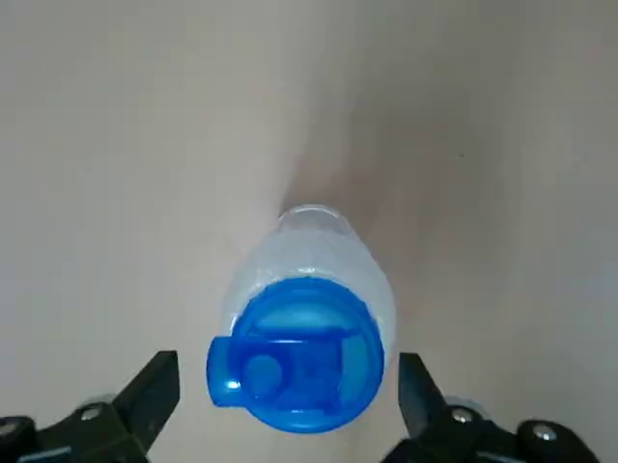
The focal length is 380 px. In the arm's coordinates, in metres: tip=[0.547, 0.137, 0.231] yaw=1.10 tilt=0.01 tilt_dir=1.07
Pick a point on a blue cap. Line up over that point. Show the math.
Blue cap: at (295, 364)
Where the gripper would land: (290, 358)
Offset right in the image: about 0.004 m
Offset up in the image: about 0.008 m
Image right, in the arm's axes = (cos(yaw), sin(yaw)) = (cos(1.10), sin(1.10)) = (0.454, 0.891)
Image up, in the arm's axes = (-sin(yaw), cos(yaw)) = (-0.891, 0.454)
Move = offset right * image right + offset up * image up = 0.004 * (0.454, 0.891) + 0.008 * (-0.891, 0.454) = (-0.005, 0.007) m
Goal = tip + move = (0.547, 0.137) + (-0.005, 0.007) = (0.542, 0.144) m
Length of the move = sqrt((-0.005)^2 + 0.007^2) = 0.009 m
Already lined up (within 0.02 m)? 0.009 < 0.02, so yes
